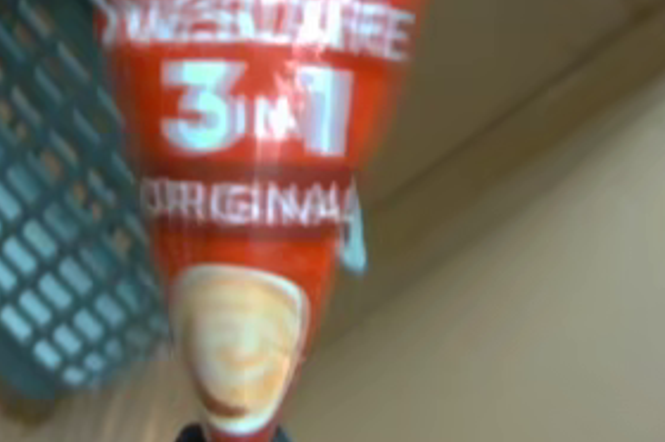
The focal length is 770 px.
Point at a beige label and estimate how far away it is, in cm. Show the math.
Location: (236, 307)
Endpoints: (238, 267), (238, 433)
Apparent size = 433 - 267 = 166 px
True size ≈ 1.7 cm
Depth = focal length · true size / apparent size = 770 · 1.7 / 166 = 7.9 cm
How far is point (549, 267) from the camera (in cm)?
81.9
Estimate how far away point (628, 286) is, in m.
0.713
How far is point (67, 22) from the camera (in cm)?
47.2
